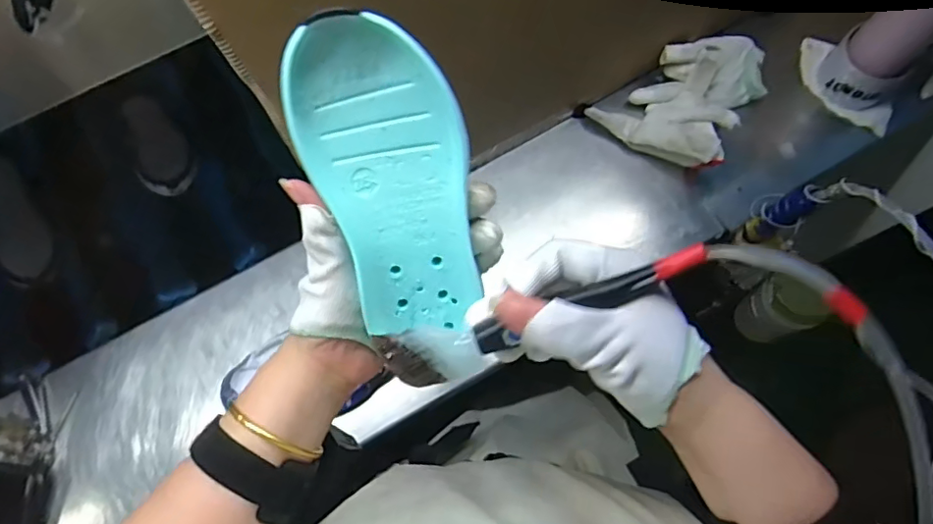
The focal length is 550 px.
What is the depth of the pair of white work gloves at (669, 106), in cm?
64.8
